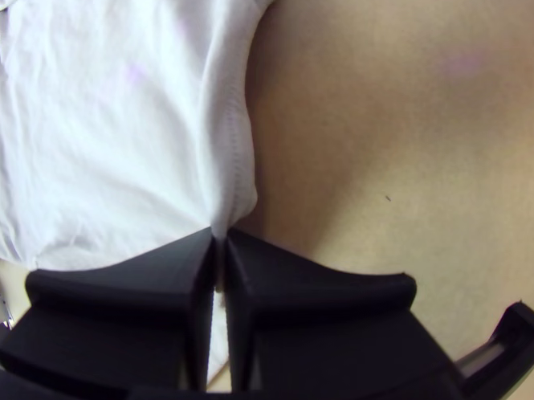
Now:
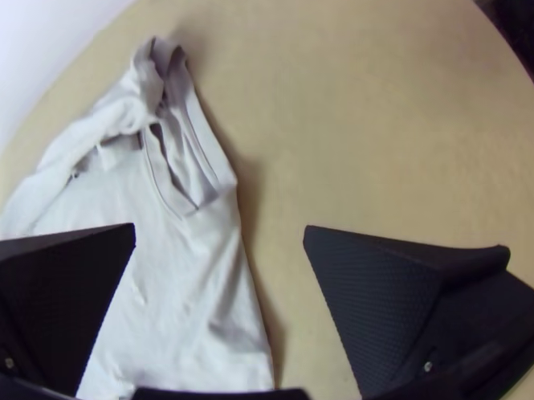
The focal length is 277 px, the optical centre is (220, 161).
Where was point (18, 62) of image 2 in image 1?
out of view
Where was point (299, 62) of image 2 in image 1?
out of view
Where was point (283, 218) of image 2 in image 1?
[378, 30]
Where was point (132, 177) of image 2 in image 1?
out of view
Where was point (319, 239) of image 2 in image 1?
on the gripper
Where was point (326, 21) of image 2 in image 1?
out of view
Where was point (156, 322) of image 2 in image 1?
[138, 172]
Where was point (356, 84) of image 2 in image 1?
out of view
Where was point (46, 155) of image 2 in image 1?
out of view
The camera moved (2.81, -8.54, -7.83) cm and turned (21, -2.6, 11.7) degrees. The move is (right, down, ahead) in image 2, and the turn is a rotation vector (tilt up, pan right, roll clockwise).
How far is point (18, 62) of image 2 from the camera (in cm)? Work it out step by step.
Same point in image 1: out of view, so can't triangulate
Depth ~ 39.5 cm
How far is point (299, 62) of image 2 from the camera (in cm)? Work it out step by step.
Same point in image 1: out of view, so can't triangulate
Depth ~ 22.8 cm
